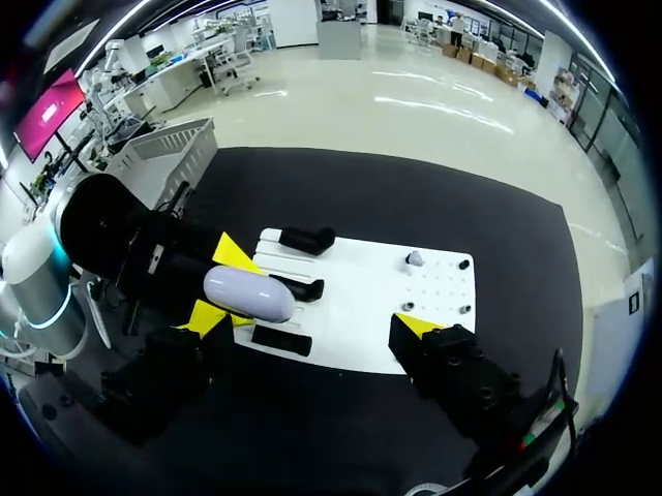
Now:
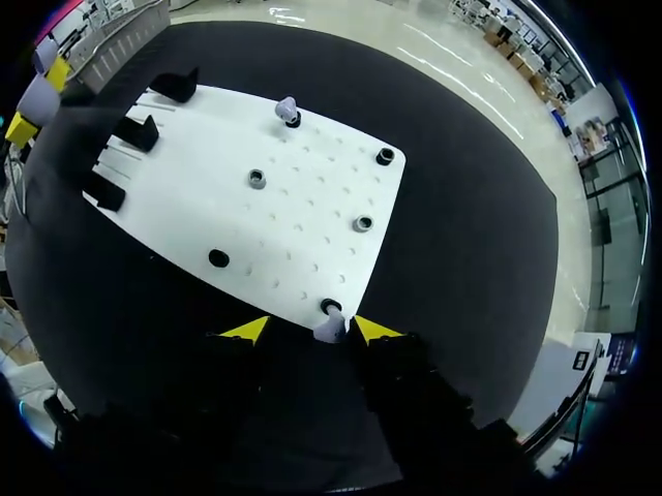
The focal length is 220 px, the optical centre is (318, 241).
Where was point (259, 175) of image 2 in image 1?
[409, 303]
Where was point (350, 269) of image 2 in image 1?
hidden
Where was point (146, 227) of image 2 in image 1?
[334, 356]
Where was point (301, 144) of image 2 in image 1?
[419, 274]
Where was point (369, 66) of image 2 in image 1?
[425, 186]
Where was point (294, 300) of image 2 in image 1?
hidden
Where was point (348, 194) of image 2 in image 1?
[452, 296]
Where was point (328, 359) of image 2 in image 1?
hidden
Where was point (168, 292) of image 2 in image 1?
[366, 391]
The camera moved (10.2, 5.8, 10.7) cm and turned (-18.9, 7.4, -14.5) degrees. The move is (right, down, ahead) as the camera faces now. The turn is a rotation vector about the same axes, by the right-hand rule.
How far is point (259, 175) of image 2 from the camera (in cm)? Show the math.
Match in image 1: (409, 303)
Lens distortion: too large to triangulate
Estimated depth ≈ 14.4 cm
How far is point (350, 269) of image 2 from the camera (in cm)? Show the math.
Match in image 1: hidden, so can't triangulate
Estimated depth ≈ 15.1 cm
